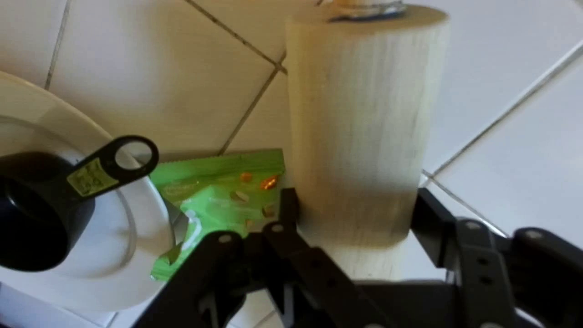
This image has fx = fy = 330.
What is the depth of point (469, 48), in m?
0.162
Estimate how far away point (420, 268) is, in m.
0.237
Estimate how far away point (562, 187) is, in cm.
18.9
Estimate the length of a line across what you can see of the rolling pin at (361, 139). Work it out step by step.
Physical size ≈ 5.2 cm
Edges: (292, 139), (427, 139)
Size in pixels = 427 − 292 = 135 px
